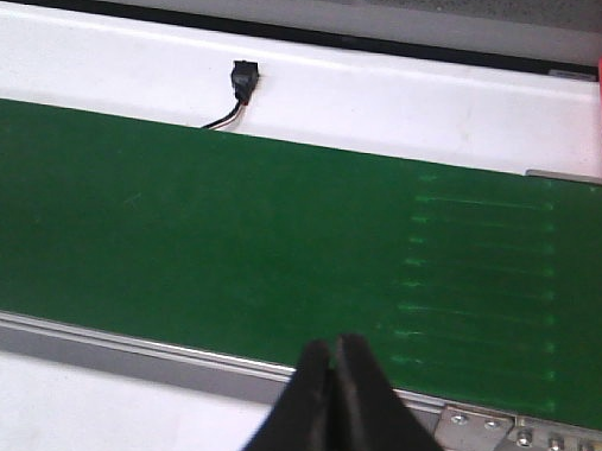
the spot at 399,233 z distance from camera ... 33.4 centimeters
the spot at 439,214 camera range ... 33.9 centimeters
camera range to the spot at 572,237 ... 32.4 centimeters
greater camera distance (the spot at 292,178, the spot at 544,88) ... The spot at 544,88
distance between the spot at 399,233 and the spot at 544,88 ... 24.1 centimeters
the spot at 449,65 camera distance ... 50.6 centimeters
